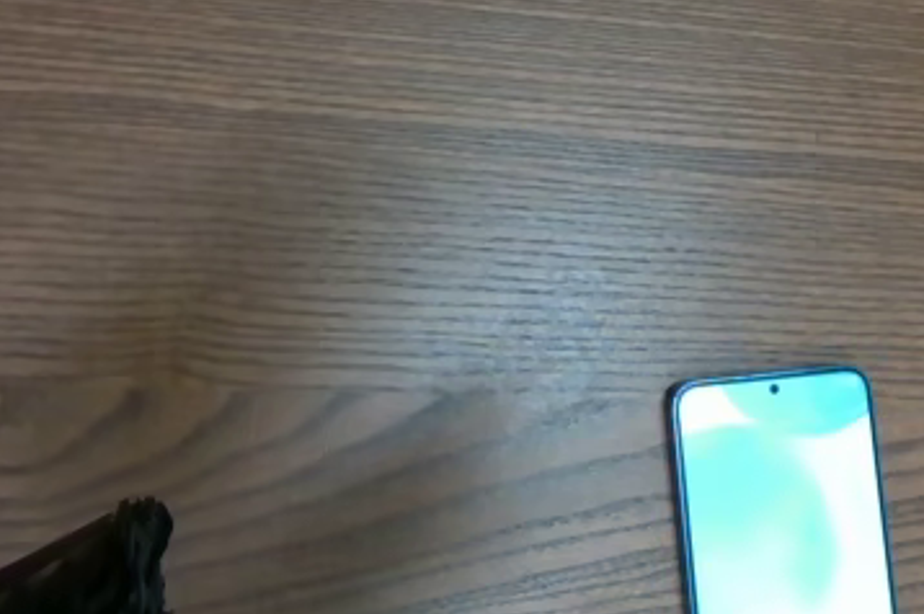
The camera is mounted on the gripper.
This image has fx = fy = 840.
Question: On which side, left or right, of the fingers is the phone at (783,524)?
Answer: From what I can see, right.

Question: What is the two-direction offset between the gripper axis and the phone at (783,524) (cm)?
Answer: You'd move 7.3 centimetres right and 13.4 centimetres down.

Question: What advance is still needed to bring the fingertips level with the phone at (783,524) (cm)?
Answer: 14.7 centimetres forward.

